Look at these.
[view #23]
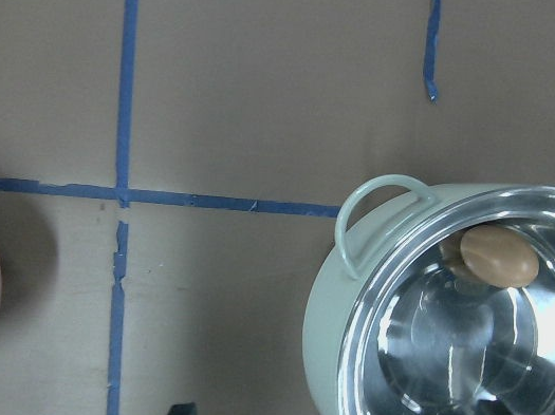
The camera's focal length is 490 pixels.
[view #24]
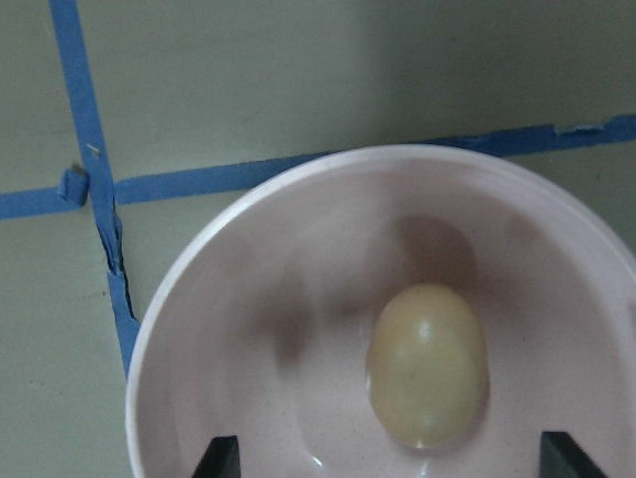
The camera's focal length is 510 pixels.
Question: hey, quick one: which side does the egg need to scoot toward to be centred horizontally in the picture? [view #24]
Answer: left

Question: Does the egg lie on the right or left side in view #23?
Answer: right

